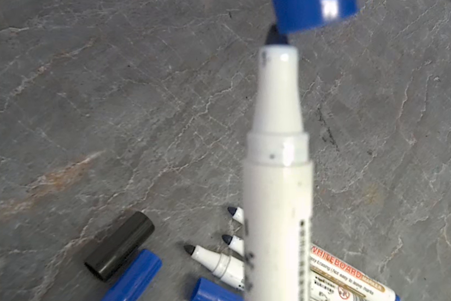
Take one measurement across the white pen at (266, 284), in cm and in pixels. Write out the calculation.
True size ≈ 1.1 cm
Endpoints: (244, 284), (307, 285)
Apparent size = √((307 - 244)² + (285 - 284)²) = 63 px
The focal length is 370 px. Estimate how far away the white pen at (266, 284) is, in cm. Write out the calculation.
Distance = focal length · true size / apparent size = 370 · 1.1 / 63 = 6.5 cm
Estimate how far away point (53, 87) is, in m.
0.200
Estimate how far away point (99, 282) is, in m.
0.179
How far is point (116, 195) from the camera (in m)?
0.196
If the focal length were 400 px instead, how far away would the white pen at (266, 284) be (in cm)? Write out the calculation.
Distance = focal length · true size / apparent size = 400 · 1.1 / 63 = 7.0 cm
